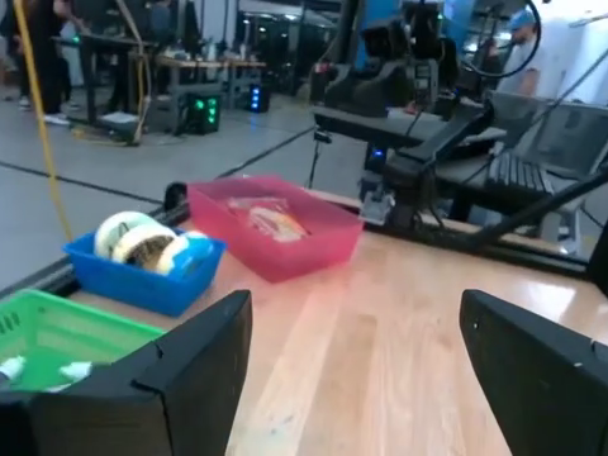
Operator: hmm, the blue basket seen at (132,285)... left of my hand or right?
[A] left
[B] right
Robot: A
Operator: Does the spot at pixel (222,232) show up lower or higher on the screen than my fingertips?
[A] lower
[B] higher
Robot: B
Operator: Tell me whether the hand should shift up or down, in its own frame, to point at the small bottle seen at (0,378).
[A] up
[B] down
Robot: B
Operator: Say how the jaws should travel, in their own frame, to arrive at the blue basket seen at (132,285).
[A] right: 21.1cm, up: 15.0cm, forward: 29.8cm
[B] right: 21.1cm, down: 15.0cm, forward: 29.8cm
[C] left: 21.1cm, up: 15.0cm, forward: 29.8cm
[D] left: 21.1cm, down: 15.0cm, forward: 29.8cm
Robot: D
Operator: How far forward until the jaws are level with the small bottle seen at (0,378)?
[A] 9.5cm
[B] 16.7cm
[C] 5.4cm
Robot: B
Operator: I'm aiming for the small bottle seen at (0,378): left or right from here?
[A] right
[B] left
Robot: B
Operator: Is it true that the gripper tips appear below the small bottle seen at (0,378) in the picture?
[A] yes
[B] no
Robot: B
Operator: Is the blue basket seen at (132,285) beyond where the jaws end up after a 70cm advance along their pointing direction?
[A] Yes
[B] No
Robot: B
